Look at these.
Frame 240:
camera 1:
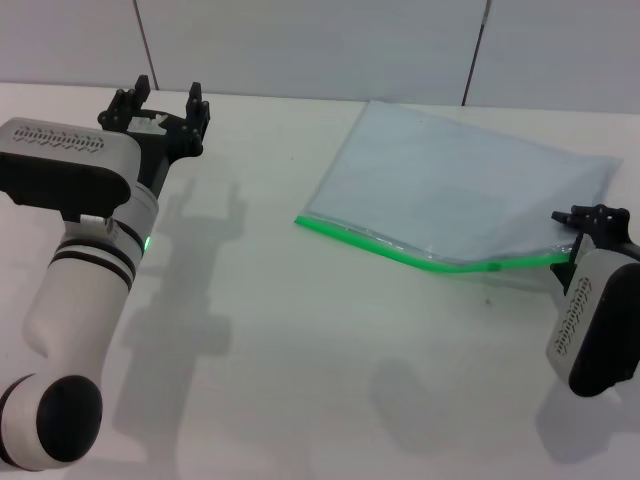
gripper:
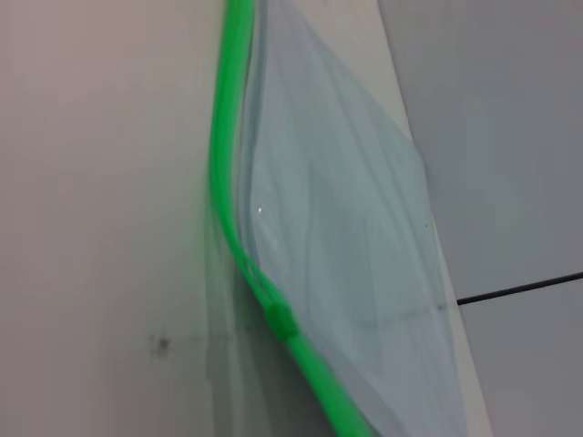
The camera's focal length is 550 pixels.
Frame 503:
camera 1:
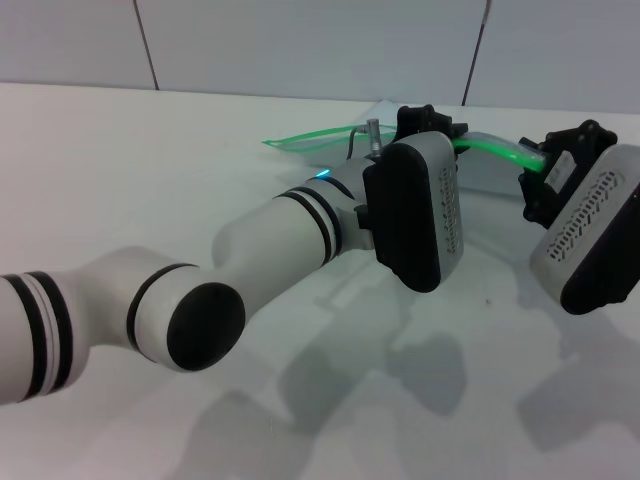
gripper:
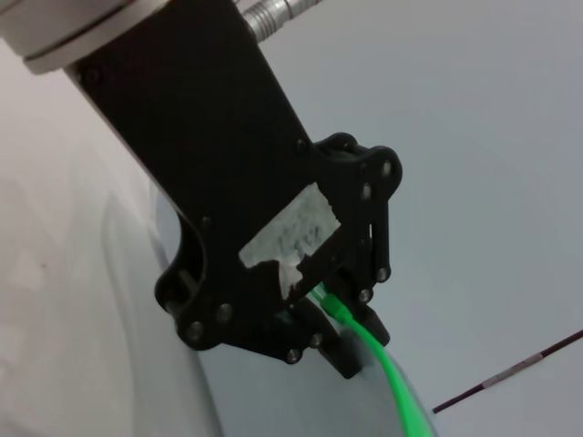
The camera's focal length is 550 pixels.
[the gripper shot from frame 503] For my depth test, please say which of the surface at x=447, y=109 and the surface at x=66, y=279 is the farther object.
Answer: the surface at x=447, y=109
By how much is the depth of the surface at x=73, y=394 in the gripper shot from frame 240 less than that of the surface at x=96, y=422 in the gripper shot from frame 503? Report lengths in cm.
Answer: 12.5 cm
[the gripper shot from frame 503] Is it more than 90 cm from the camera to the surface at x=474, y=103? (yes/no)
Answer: no
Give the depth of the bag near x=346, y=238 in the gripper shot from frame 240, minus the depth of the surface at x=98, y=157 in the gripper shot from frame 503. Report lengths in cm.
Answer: -9.7 cm
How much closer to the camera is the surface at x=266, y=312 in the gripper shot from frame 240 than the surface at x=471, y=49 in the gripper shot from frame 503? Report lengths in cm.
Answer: 15.9 cm
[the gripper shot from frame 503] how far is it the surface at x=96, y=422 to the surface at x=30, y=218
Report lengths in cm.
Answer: about 12.6 cm
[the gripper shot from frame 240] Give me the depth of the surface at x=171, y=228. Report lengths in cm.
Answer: about 20.9 cm
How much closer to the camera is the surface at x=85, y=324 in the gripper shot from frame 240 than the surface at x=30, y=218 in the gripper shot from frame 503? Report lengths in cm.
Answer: 16.0 cm
